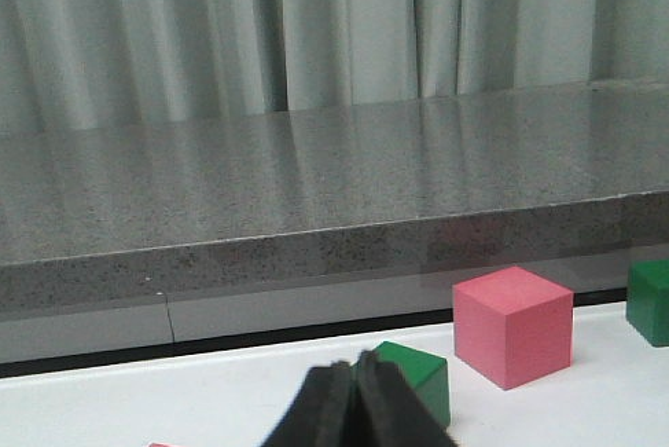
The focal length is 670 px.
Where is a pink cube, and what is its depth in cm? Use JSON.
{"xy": [513, 315], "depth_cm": 45.2}
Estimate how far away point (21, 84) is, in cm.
110.2
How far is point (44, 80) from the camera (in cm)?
110.4
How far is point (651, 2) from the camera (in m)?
1.163
